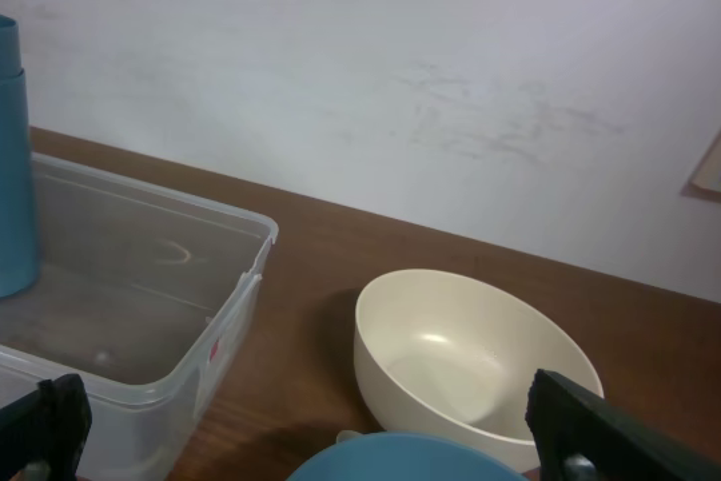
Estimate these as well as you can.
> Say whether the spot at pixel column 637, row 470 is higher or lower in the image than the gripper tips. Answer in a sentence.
The spot at pixel column 637, row 470 is lower in the image.
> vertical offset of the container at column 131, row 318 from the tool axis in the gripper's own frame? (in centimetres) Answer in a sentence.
The up/down offset of the container at column 131, row 318 from the tool axis, in the tool frame, is 13.5 cm down.
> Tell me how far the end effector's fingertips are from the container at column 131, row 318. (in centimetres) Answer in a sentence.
Measured from the fingertips, the container at column 131, row 318 is 29.4 cm away.
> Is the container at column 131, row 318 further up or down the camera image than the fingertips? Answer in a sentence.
In the camera image, the container at column 131, row 318 appears further up.
